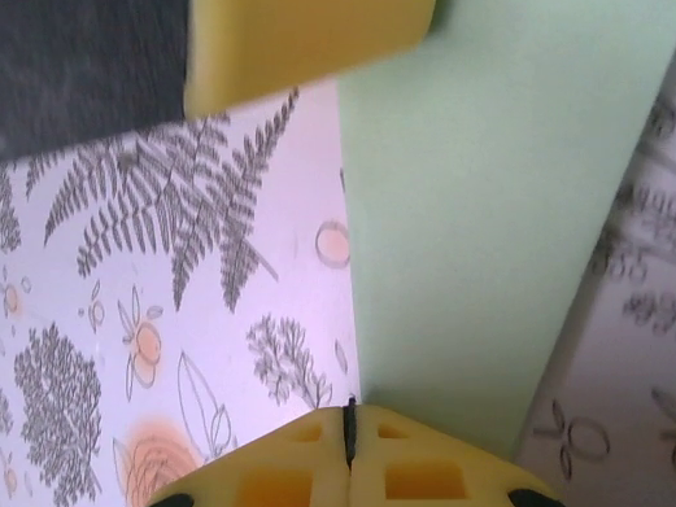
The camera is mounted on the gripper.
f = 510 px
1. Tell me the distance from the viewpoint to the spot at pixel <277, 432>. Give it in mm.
approx. 80 mm
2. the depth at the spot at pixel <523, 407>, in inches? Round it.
approx. 3 in
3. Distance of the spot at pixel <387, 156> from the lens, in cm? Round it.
approx. 9 cm
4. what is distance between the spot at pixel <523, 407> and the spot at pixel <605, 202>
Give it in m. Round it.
approx. 0.03 m
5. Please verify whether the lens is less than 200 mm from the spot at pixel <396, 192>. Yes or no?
yes
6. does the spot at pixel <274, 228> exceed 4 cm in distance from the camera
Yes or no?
yes
